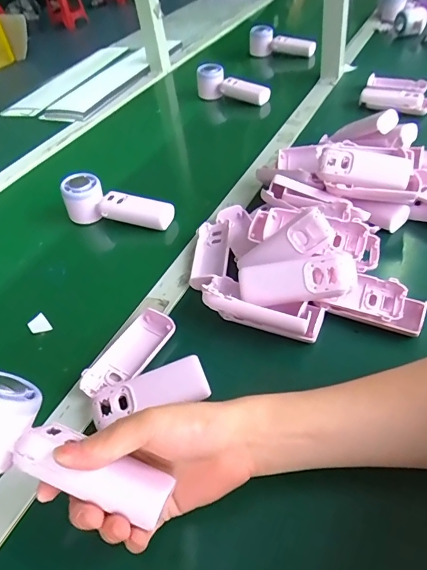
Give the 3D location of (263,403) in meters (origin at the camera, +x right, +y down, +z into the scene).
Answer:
(0.037, 0.087, 0.306)

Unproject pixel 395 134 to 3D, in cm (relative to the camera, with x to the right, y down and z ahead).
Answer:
(24.5, -20.3, 56.1)

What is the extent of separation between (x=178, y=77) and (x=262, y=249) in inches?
40.60

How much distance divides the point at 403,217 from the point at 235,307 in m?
0.271

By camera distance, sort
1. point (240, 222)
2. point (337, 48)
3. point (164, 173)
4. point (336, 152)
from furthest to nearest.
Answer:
point (164, 173) > point (337, 48) > point (240, 222) > point (336, 152)

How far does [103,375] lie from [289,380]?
18.7 centimetres

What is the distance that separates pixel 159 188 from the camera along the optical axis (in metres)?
1.331

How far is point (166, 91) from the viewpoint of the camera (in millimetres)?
1075

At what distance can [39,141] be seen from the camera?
896 mm

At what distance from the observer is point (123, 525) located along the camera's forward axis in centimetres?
25.8

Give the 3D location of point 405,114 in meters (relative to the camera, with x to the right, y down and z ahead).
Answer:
(0.328, -0.290, 0.711)

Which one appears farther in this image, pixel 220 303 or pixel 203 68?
pixel 203 68

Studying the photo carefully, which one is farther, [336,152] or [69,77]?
[69,77]

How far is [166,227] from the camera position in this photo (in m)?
0.570

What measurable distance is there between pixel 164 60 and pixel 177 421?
0.991 m

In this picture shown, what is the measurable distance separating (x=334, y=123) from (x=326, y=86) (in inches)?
5.70

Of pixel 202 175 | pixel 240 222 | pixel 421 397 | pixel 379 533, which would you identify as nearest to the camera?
pixel 421 397

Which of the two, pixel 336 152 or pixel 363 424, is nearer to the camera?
pixel 363 424

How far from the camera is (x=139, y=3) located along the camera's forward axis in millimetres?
951

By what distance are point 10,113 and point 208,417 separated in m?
0.963

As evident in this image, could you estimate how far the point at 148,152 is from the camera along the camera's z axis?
4.067 ft

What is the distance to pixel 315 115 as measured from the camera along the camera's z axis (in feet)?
2.443

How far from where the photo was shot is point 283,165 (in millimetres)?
583
